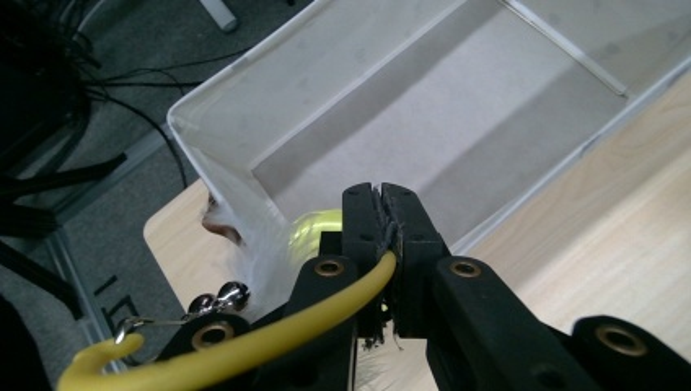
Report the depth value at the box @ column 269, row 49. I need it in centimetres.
36.4 cm

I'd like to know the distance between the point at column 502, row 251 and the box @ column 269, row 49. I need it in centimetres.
36.2 cm

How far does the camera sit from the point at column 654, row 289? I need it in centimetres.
40.7 cm

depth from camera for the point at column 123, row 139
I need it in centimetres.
133.0 cm

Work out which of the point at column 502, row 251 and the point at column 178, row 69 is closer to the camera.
The point at column 502, row 251

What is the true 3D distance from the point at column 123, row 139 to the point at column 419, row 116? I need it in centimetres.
126.7 cm

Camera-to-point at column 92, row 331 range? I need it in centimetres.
116.6 cm

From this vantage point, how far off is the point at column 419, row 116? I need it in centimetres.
49.3 cm

